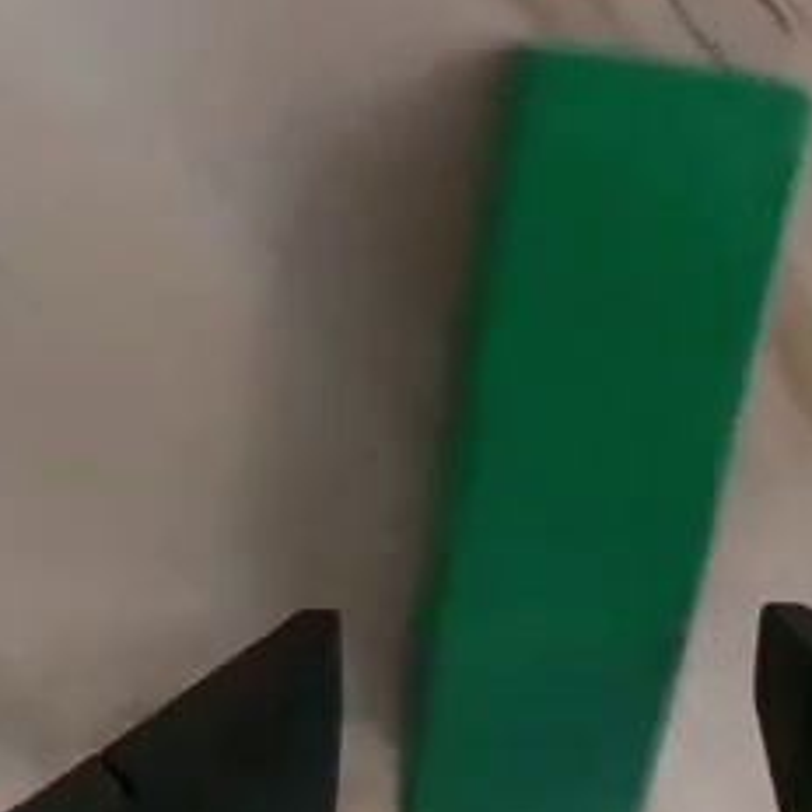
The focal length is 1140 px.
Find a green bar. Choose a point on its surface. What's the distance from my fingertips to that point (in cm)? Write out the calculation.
Where the fingertips would meet: pixel (568, 650), depth ≈ 10.9 cm
Green bar: pixel (607, 425), depth ≈ 10.5 cm
Ahead = object depth - fingertip depth = 10.5 - 10.9 = -0.4 cm
Right of the fingertips ≈ 0.3 cm
Down from the fingertips ≈ -2.1 cm
Distance = sqrt(ahead^2 + right^2 + down^2) = sqrt((-0.4)^2 + 0.3^2 + (-2.1)^2) = 2.2 cm
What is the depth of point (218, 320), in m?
0.11
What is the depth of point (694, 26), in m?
0.10
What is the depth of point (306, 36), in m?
0.10
